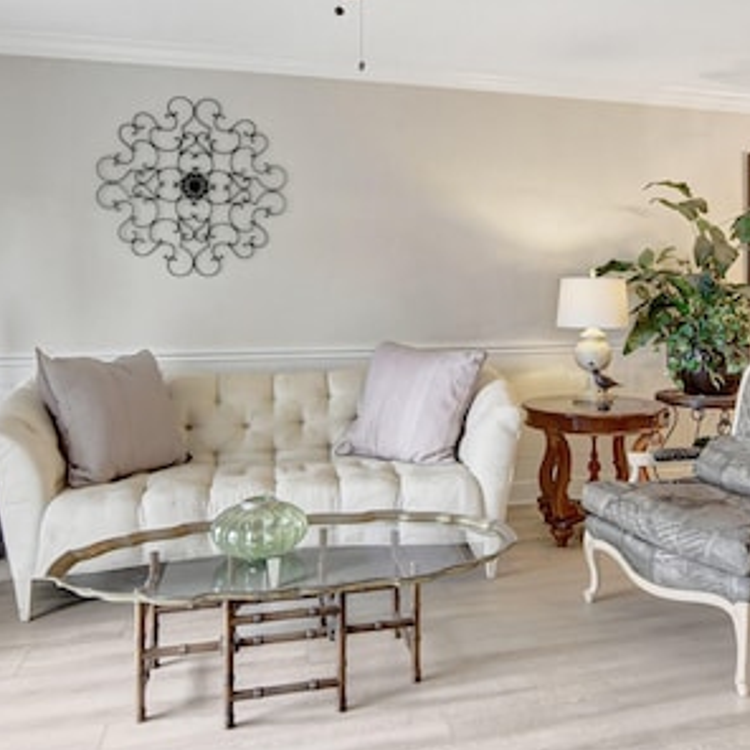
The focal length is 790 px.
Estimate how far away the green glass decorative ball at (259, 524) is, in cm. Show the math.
Endpoints: (210, 529), (309, 528)
True size ~ 28.7 cm
Size in the image = sqrt((309 - 210)**2 + (529 - 528)**2) = 99 px
Distance = focal length * true size / size in the image = 790 * 28.7 / 99 = 229.0 cm
